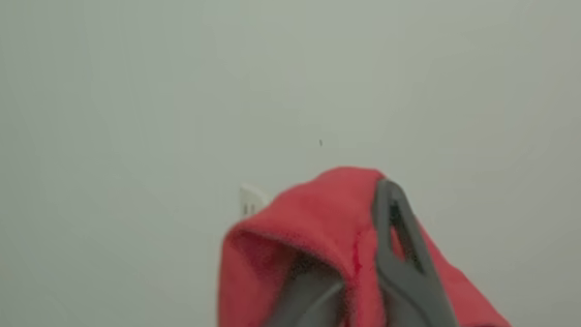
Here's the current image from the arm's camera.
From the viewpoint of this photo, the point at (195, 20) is 64.0 centimetres away.
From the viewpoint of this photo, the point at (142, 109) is 66.0 centimetres away.
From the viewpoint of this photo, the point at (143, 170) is 67.1 centimetres away.
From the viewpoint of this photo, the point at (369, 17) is 62.6 centimetres away.
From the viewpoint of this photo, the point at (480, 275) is 67.1 centimetres away.
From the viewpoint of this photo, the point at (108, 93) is 65.9 centimetres away.
